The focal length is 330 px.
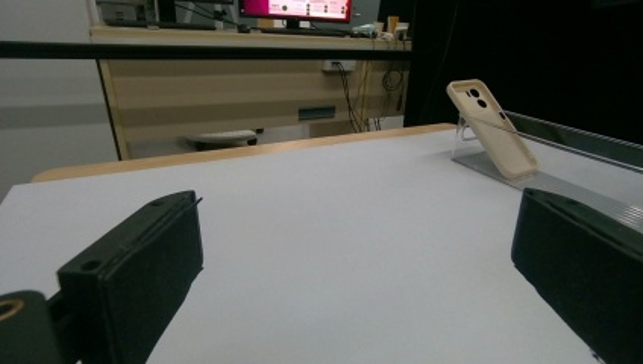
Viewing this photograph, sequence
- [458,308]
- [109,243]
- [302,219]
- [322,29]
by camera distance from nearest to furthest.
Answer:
[109,243] → [458,308] → [302,219] → [322,29]

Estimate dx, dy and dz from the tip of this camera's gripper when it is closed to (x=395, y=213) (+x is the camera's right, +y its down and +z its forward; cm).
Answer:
(6.9, 2.8, 24.0)

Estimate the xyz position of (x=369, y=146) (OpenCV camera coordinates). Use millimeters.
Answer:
(80, -57, 543)

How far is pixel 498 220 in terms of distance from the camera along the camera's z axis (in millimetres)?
349

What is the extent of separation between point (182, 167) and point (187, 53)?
0.768 m

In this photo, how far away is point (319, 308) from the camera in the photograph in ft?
0.744

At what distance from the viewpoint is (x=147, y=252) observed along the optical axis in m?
0.067

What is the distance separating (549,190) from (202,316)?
1.435 ft

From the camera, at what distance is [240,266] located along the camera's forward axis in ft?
0.859

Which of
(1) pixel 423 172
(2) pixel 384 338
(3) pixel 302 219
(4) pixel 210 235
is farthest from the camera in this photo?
(1) pixel 423 172

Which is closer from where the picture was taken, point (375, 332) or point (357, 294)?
point (375, 332)

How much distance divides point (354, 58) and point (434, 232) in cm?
113.8

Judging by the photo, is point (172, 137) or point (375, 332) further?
point (172, 137)

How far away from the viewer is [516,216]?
1.182 ft

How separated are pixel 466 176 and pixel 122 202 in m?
0.424

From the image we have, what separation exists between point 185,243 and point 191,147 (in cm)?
217.5

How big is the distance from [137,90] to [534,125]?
1.340m

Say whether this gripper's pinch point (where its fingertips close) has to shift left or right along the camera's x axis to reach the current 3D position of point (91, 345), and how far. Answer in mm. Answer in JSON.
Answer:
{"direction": "left", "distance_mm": 51}

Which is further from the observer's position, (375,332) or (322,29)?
(322,29)

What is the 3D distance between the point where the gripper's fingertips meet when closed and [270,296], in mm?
151

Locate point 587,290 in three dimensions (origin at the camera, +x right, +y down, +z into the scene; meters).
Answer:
(0.058, 0.024, 0.070)

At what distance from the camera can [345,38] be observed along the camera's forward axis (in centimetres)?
154.4

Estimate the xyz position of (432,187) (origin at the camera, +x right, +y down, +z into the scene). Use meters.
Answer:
(0.142, 0.008, 0.416)

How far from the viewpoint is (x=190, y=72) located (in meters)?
1.340

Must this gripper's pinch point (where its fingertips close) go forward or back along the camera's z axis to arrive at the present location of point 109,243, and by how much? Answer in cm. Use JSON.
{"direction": "back", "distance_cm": 4.9}

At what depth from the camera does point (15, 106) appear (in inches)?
43.78

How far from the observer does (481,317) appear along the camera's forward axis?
0.227 metres
